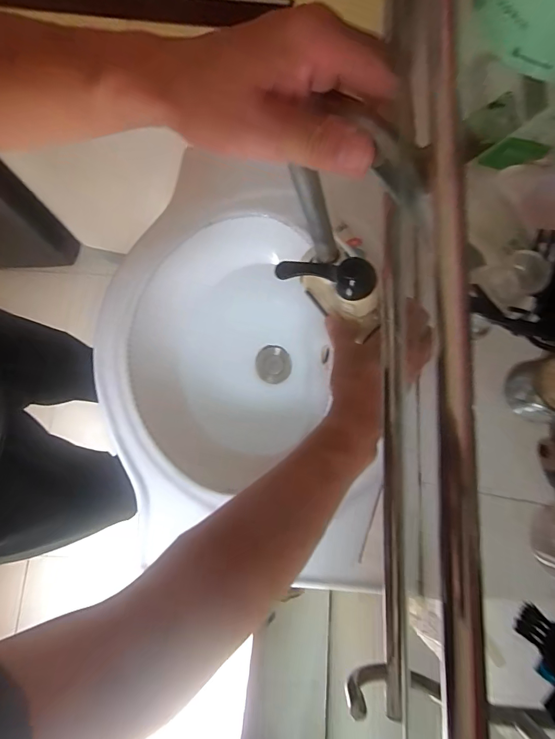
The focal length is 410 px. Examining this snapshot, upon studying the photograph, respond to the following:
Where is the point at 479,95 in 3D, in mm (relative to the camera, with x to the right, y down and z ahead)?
(93, -126, 188)

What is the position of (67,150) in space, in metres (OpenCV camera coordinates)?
(-0.468, -0.488, 0.907)

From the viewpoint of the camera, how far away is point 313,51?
195mm

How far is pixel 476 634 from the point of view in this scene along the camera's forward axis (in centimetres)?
11.7

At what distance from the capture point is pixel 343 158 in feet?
0.639

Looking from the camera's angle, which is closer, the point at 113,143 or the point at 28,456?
the point at 28,456

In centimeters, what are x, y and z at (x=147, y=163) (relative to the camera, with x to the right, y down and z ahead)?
(-29.5, -46.6, 92.3)

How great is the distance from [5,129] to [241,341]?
0.451 metres

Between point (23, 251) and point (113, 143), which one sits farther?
point (23, 251)

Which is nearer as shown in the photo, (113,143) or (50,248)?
(113,143)

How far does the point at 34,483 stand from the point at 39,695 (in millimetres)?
385

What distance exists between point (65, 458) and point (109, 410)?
0.571ft

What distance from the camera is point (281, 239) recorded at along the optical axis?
631 mm

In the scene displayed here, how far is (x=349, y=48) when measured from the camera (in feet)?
0.630

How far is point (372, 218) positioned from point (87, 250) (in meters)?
1.132

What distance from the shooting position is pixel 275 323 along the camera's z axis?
679 mm

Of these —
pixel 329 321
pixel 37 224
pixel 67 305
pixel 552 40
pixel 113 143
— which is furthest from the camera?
pixel 67 305

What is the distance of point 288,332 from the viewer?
2.235ft

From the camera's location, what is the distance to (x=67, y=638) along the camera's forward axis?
234mm

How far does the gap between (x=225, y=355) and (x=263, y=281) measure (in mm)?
136

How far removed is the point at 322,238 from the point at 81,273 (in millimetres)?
1257

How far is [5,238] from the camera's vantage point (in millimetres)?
1165

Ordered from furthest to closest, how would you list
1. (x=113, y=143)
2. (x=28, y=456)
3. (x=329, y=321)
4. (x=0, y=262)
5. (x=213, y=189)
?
1. (x=0, y=262)
2. (x=113, y=143)
3. (x=213, y=189)
4. (x=28, y=456)
5. (x=329, y=321)
